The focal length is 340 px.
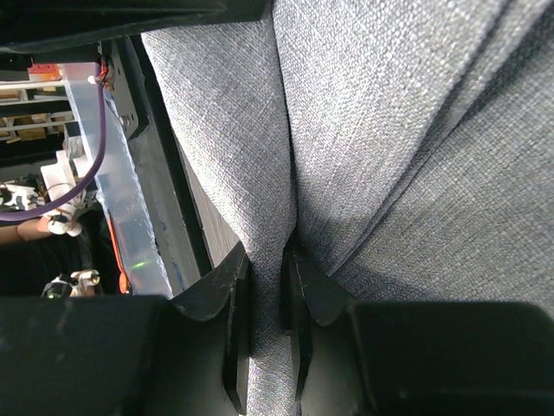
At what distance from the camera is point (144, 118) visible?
0.29 m

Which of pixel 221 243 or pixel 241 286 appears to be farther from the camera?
pixel 221 243

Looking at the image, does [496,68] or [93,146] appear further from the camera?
[93,146]

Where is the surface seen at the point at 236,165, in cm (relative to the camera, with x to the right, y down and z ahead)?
(-1.4, -1.4, 11.1)

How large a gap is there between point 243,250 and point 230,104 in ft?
0.17

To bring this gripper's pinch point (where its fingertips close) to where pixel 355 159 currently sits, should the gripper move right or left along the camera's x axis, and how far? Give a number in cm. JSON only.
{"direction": "right", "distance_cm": 2.5}

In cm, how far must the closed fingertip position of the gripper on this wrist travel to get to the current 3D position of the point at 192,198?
15.5

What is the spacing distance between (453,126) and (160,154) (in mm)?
255

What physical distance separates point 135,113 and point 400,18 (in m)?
0.26

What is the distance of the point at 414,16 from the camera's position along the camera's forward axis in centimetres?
7.1

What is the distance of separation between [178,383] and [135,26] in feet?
0.32

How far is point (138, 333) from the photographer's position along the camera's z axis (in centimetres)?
3.5

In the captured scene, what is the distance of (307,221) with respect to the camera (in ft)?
0.40

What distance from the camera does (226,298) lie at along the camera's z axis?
8.0 cm

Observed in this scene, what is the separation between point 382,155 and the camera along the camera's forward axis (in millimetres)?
88

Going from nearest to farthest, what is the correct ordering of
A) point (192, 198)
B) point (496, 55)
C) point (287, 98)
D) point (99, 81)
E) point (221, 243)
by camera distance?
1. point (496, 55)
2. point (287, 98)
3. point (221, 243)
4. point (192, 198)
5. point (99, 81)

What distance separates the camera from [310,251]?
0.410 ft

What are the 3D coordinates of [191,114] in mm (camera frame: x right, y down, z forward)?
(-29, -31, 115)

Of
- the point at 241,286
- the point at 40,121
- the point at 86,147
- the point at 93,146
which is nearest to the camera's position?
the point at 241,286

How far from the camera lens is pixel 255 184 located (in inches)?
4.41

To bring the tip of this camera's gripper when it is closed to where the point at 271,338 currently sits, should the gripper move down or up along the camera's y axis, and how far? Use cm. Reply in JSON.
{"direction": "down", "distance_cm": 2.7}

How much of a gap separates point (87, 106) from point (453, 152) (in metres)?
0.59

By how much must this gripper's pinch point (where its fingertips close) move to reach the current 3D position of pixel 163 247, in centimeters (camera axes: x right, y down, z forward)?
(-11.7, 2.3, 20.3)

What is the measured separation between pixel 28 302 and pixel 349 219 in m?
0.09

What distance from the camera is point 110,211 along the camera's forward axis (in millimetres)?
638

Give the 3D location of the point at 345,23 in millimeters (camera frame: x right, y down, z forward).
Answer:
(17, -47, 86)

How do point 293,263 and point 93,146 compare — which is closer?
point 293,263
